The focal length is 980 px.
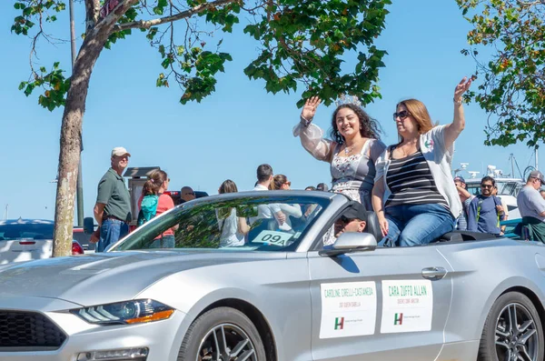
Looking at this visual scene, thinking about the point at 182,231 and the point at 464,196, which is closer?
the point at 182,231

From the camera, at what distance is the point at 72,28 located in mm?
26656

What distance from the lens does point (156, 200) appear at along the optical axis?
11445 millimetres

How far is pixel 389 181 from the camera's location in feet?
24.8

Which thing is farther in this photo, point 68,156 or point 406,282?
point 68,156

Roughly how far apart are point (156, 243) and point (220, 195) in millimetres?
665

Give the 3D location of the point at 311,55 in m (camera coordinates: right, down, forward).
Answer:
(0.58, -1.88, 14.69)

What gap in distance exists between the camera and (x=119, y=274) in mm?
4895

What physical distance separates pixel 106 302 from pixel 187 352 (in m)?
0.47

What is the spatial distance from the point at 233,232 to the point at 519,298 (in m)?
2.22

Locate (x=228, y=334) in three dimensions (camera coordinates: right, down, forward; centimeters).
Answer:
(-23, 79, 501)

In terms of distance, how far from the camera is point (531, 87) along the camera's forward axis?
24.3 metres

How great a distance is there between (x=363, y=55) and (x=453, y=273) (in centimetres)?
839

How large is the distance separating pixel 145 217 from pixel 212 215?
204 inches

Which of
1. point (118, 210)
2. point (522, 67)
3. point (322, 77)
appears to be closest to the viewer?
point (118, 210)

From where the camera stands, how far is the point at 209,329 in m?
4.89

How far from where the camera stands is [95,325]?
4.56m

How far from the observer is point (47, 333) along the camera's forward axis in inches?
181

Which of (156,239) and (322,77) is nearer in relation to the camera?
(156,239)

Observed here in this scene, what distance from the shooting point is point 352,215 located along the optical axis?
6.24 m

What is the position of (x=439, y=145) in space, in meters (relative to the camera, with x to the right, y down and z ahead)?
(1.29, -0.27, 7.58)

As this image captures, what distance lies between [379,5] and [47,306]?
31.8 feet

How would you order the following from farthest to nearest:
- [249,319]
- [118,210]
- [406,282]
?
[118,210] > [406,282] > [249,319]
